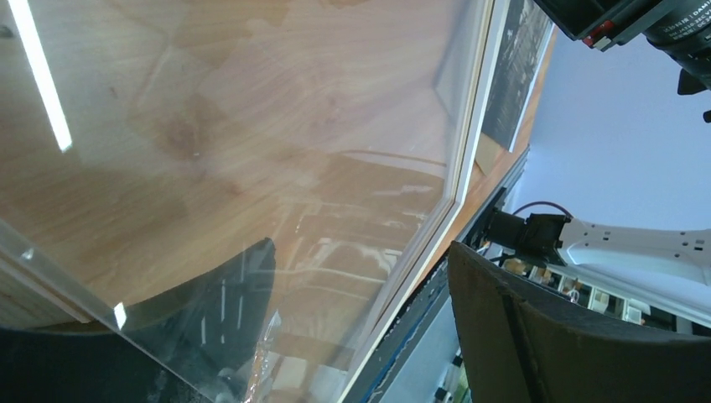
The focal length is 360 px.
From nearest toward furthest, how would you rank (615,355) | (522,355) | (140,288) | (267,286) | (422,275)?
(615,355) < (522,355) < (140,288) < (267,286) < (422,275)

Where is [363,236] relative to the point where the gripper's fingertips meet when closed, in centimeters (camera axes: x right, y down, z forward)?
(0.3, 0.8, 14.9)

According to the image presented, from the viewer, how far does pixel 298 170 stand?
204 mm

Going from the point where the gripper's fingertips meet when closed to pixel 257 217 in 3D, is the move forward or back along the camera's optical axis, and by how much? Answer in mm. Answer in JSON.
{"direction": "forward", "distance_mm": 41}

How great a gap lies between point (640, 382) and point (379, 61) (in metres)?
0.221

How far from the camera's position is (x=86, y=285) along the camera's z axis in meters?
0.128

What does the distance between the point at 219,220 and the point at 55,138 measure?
0.072 meters

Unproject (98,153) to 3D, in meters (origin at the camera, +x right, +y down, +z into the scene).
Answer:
(-0.087, -0.017, 0.118)

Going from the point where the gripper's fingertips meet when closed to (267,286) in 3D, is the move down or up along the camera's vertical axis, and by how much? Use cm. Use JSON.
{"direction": "down", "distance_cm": 3.1}

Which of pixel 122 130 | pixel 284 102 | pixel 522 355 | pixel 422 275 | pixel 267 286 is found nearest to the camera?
pixel 522 355

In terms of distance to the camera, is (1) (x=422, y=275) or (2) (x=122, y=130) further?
(1) (x=422, y=275)

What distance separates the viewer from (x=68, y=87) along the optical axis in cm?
10.6

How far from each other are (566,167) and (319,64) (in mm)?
857

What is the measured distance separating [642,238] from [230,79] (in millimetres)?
593

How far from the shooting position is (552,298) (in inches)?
3.54

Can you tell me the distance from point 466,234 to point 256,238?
0.478 m

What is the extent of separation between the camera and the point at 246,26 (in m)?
0.148

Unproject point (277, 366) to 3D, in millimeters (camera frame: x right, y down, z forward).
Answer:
(-59, 112, 251)

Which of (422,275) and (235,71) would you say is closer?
(235,71)

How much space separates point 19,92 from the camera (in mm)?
98

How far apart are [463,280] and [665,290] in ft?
3.267

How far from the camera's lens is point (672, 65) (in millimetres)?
674

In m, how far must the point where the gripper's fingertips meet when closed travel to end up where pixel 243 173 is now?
0.068

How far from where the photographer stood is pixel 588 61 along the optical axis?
2.435ft

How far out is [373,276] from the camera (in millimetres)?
341

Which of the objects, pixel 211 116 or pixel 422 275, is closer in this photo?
pixel 211 116

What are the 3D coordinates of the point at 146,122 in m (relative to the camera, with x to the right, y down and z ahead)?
(-0.077, -0.029, 0.128)
